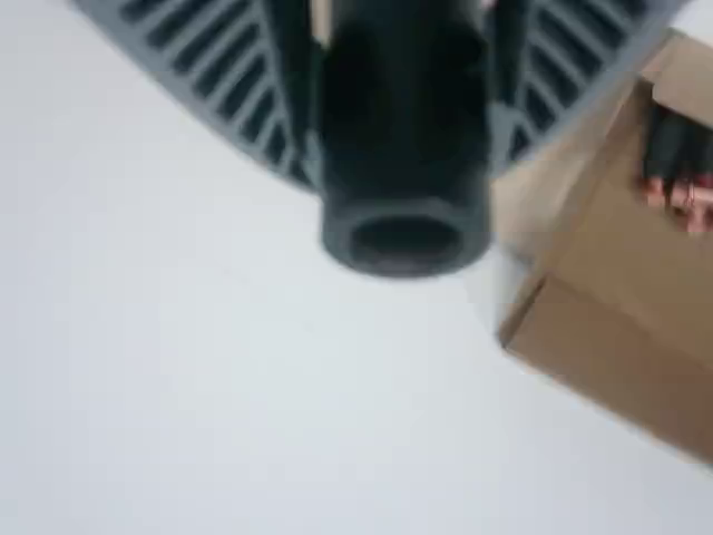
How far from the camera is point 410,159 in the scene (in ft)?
0.27

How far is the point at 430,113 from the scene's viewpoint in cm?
8.3

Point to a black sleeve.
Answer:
[406, 233]

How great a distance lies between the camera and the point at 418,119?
83 millimetres

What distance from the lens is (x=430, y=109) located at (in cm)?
8.3
